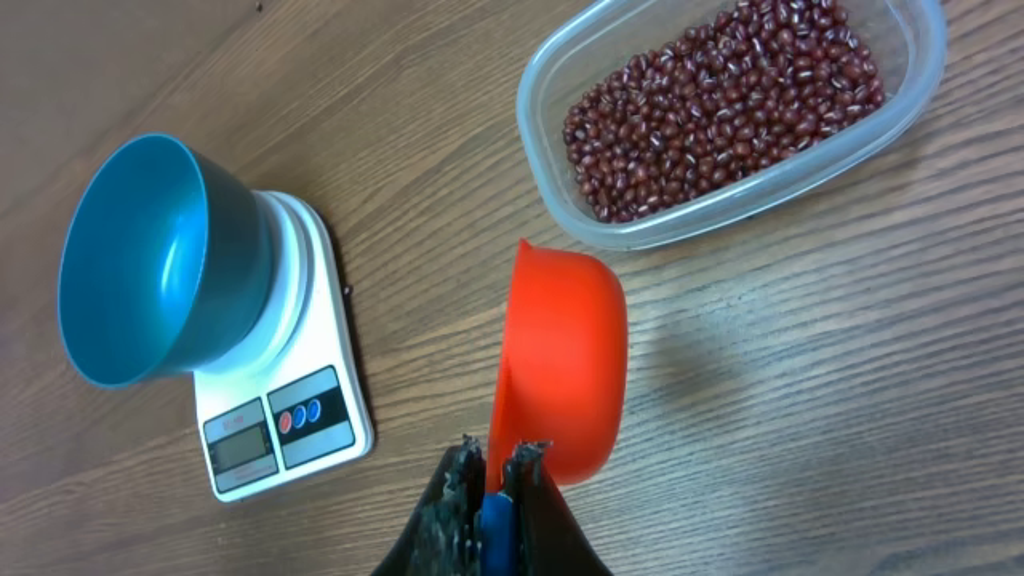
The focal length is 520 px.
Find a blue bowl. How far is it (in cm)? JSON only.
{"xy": [165, 264], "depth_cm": 40.1}
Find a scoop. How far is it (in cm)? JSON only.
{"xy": [560, 394], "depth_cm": 11.5}
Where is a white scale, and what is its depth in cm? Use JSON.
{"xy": [282, 416], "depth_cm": 36.2}
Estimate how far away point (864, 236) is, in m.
0.240
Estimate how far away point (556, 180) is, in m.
0.245
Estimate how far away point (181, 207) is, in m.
0.392
